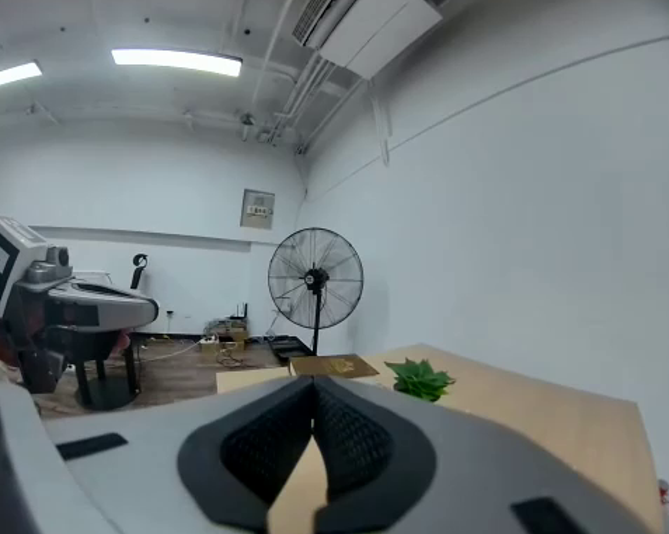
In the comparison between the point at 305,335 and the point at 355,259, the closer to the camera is the point at 355,259.
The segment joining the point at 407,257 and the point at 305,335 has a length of 6.0 feet.
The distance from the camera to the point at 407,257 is 4.4 feet.
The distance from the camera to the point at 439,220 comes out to 3.8 feet.
